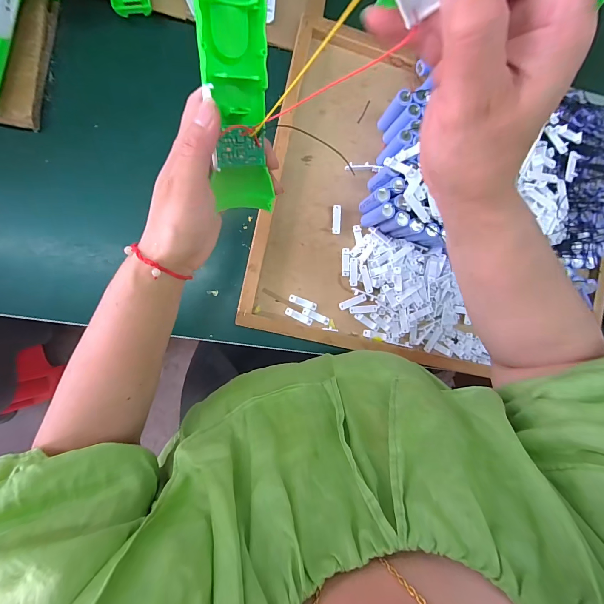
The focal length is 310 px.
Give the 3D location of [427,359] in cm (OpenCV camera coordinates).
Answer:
(16.6, 7.6, 40.4)

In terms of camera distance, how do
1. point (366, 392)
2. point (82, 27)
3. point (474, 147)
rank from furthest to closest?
point (82, 27)
point (366, 392)
point (474, 147)

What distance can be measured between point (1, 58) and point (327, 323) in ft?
1.528

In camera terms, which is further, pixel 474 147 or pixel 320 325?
pixel 320 325

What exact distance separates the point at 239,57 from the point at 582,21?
181mm

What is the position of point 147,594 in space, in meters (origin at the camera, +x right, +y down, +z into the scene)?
(-0.073, 0.139, 0.145)

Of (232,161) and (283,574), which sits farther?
(232,161)

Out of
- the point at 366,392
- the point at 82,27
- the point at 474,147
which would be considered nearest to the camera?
the point at 474,147

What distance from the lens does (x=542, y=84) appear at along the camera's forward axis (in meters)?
0.128

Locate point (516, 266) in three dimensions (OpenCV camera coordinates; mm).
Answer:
(144, -24, 205)

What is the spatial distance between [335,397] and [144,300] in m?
0.173

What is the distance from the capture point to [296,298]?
39.4cm

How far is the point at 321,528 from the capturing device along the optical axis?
7.09 inches

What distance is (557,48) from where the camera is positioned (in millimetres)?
122

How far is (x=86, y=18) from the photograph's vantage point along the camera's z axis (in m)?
0.364

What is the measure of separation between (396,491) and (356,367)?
0.405 ft

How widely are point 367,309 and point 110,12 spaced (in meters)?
0.480

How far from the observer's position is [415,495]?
0.618 feet

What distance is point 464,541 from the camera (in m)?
0.164

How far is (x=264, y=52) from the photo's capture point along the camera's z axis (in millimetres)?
199

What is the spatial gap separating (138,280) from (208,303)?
16.7cm

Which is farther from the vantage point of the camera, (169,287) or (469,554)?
(169,287)

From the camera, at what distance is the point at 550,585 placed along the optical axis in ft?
0.481
